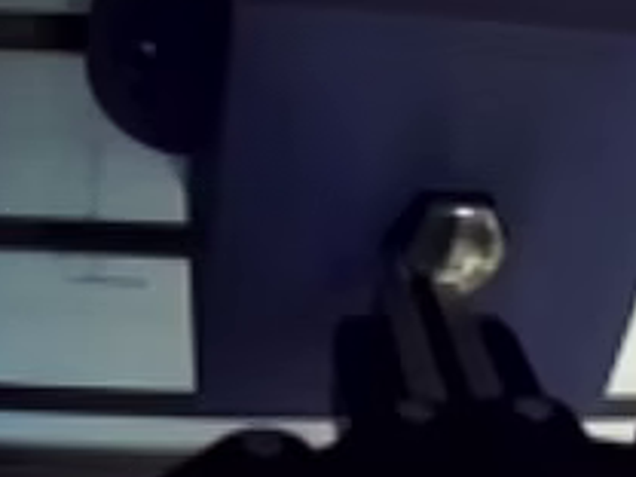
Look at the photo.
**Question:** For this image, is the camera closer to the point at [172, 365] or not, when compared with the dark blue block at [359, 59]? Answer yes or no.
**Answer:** No.

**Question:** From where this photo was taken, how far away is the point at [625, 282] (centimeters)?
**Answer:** Approx. 19.6 centimeters.

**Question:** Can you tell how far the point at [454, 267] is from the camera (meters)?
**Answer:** Approx. 0.184 meters.

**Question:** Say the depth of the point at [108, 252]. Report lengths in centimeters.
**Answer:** Approx. 26.6 centimeters.

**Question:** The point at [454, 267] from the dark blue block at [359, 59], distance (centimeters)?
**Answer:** Approx. 3.7 centimeters.

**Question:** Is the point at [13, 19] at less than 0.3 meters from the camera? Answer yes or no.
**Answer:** Yes.

